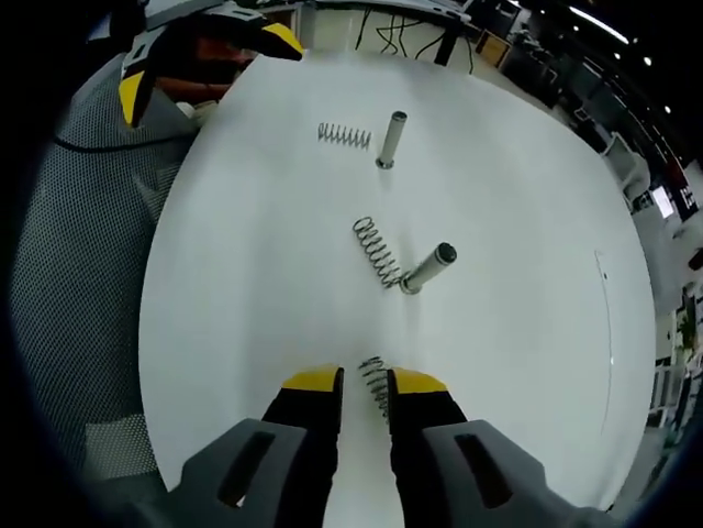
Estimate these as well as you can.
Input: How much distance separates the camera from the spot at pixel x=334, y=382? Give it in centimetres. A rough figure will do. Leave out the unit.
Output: 9
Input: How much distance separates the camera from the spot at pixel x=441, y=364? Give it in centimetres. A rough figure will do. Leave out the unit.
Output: 15
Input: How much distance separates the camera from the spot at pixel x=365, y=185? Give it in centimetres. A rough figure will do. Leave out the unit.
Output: 19
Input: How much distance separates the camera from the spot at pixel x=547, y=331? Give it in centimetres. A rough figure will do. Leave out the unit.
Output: 17
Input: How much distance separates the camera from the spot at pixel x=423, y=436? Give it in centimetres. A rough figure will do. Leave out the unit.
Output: 6
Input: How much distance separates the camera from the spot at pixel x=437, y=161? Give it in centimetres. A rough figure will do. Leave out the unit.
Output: 22
